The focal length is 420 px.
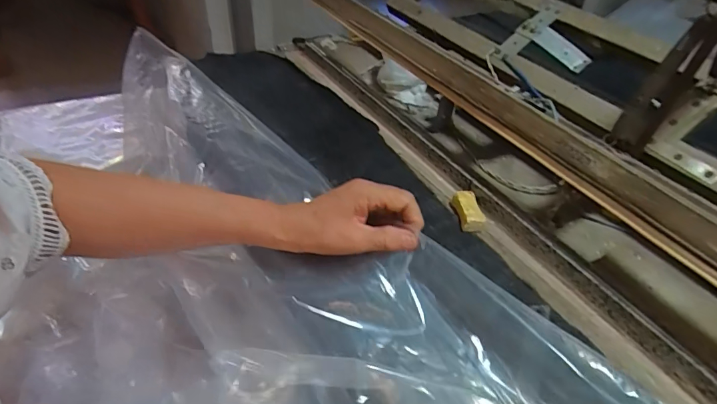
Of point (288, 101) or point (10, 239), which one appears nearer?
point (10, 239)

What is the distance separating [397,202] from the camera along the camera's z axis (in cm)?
38.3

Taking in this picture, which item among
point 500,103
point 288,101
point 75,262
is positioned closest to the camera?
point 500,103

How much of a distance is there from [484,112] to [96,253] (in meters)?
0.407

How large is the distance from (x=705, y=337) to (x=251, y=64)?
2.096 ft

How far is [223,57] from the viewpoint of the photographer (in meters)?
0.673

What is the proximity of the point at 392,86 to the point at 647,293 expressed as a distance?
0.421 m

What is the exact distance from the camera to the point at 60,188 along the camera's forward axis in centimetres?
35.9

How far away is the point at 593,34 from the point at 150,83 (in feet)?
2.237

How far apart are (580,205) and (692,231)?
0.543 ft

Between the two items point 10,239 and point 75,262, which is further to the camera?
point 75,262

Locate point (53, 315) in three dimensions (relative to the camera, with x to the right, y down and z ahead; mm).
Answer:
(-575, 213, 784)

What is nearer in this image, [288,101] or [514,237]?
[514,237]

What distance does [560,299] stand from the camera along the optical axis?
1.297ft

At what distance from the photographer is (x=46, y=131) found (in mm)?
840

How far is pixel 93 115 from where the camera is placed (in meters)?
0.874

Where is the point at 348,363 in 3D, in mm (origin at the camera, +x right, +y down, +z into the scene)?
(-7, 111, 286)

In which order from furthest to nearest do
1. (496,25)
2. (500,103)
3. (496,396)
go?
(496,25)
(500,103)
(496,396)

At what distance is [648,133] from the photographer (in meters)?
0.473

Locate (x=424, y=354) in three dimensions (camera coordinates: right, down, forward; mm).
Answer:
(54, 125, 340)

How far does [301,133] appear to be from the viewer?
0.554m

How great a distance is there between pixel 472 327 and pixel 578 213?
0.220 m

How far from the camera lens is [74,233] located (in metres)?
0.372
